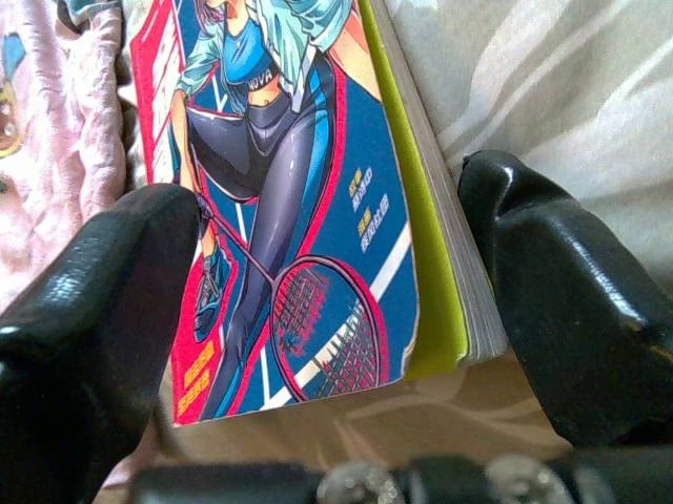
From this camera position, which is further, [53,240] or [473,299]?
[53,240]

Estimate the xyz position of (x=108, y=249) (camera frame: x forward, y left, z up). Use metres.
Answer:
(0.061, 0.033, 0.000)

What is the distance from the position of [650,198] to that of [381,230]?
0.167 feet

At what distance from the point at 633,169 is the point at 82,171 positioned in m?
0.305

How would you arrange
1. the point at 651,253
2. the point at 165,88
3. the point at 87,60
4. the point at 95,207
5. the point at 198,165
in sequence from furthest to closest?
the point at 87,60 → the point at 95,207 → the point at 165,88 → the point at 198,165 → the point at 651,253

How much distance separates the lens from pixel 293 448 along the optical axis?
0.165m

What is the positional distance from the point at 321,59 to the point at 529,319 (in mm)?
89

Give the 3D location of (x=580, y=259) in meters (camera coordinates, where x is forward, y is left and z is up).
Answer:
(0.061, -0.036, -0.002)

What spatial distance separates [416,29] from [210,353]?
0.407 feet

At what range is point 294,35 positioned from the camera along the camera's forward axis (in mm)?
130

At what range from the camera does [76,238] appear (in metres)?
0.064

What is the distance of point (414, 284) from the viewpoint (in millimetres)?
87

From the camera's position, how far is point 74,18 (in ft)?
1.041

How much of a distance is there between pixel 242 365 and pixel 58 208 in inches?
9.58

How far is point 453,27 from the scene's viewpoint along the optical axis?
10.1 cm

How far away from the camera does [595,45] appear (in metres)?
0.081

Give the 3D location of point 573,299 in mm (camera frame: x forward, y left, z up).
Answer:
(63, -36, -8)

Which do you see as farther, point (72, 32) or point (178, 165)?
point (72, 32)

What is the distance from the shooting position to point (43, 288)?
5.5cm

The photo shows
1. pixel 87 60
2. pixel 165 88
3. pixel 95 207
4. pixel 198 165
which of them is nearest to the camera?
pixel 198 165

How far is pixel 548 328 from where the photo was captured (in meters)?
0.069

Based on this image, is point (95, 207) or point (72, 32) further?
point (72, 32)

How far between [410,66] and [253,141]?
0.060 meters
